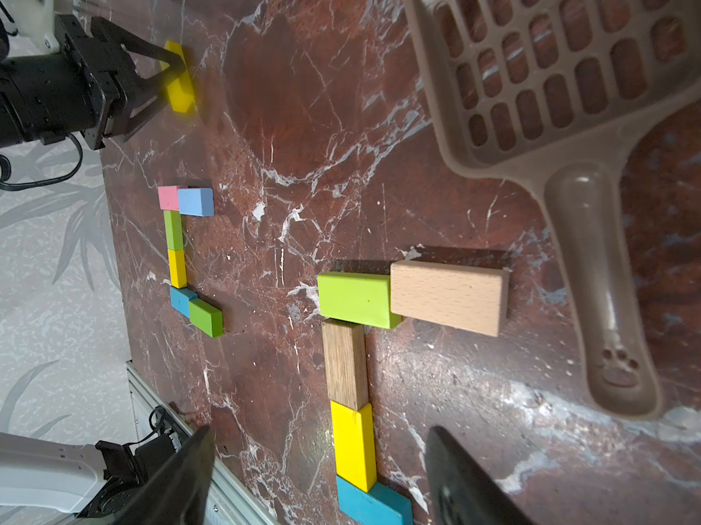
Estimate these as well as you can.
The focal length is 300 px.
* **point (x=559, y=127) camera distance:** 14.3 centimetres
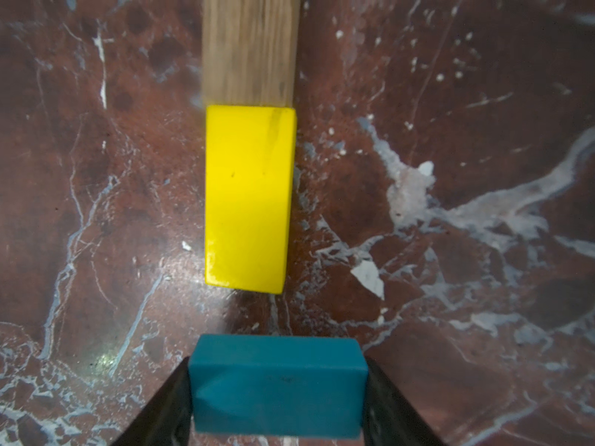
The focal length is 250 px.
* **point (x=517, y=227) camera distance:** 9.8 centimetres
